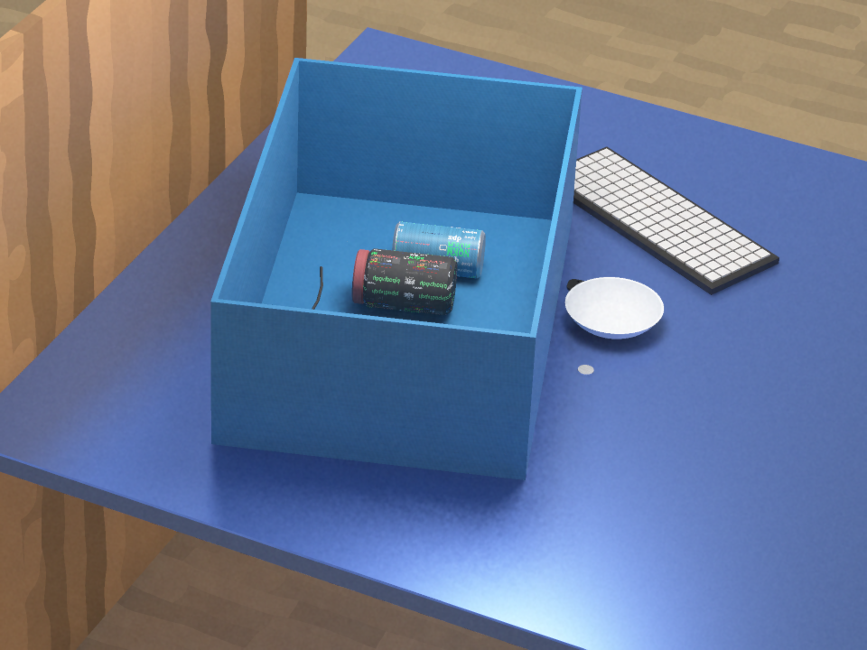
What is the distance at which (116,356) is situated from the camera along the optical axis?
395.7 cm

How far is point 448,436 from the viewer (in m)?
3.754

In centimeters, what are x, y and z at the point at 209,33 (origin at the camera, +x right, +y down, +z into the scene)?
(-32.8, -42.8, 443.1)

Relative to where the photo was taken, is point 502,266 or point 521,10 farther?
point 521,10

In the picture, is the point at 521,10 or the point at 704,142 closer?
the point at 704,142

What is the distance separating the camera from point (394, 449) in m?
3.777

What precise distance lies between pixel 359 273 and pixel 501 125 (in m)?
0.326

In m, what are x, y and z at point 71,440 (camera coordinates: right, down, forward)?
(-0.457, 0.145, 3.807)

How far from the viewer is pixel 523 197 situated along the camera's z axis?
13.921 feet

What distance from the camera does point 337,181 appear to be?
168.09 inches

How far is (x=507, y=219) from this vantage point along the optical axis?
167.50 inches

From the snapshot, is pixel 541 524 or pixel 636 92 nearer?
pixel 541 524

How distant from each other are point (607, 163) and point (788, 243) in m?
0.300

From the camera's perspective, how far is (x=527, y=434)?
12.256 ft

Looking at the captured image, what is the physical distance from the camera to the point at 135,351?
13.016 ft

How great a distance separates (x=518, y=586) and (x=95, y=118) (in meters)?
0.995

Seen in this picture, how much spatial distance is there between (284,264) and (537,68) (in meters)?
2.034
